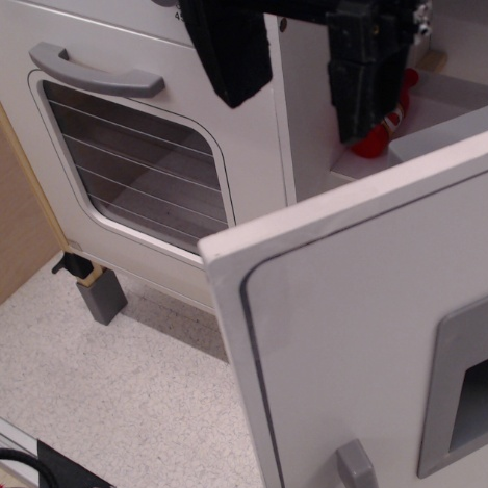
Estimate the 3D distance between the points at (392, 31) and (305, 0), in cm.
3.2
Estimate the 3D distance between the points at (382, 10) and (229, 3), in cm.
6.5
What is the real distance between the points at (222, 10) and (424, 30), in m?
0.077
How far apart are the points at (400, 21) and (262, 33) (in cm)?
7.9
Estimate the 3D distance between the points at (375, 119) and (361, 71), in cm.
3.2
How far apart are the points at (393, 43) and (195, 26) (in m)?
0.075
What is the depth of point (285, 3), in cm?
20.3
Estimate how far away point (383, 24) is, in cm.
18.5
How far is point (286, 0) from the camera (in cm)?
20.2
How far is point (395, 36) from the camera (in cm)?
18.5
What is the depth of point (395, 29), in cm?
18.3
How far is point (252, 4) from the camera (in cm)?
21.3
